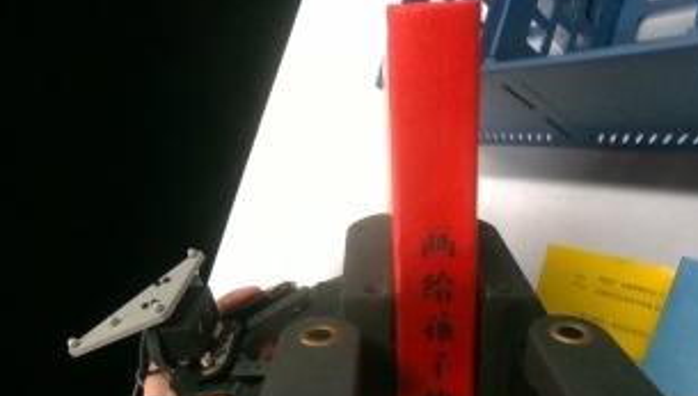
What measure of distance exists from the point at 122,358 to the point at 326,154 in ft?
3.716

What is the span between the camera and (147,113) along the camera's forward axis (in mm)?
1336

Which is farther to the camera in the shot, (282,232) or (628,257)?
(282,232)

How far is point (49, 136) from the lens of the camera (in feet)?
3.939

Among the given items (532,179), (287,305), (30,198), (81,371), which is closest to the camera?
(532,179)

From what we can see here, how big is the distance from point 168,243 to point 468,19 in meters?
1.431

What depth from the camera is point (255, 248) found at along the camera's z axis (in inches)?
21.61

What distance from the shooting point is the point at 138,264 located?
1.355 m

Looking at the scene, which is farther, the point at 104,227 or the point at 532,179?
the point at 104,227

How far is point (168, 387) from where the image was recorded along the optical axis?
0.310 m

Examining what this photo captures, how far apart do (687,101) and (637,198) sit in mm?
67

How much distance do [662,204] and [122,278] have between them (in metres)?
1.347

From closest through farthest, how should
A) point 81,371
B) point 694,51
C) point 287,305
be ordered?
point 694,51 < point 287,305 < point 81,371

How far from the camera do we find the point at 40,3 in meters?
1.172

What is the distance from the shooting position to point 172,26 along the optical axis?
1.353m

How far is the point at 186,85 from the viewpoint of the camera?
4.557 ft

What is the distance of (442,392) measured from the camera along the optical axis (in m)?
0.080

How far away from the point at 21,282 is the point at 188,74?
0.662 meters

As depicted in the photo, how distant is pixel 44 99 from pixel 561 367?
1367 mm

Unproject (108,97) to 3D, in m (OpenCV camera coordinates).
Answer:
(-0.595, -0.249, 1.274)

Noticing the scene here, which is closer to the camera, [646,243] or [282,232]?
[646,243]

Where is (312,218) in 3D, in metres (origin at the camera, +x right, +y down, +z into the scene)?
(-0.034, 0.020, 0.474)

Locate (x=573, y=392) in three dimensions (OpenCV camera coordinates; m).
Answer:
(0.027, 0.023, 0.057)
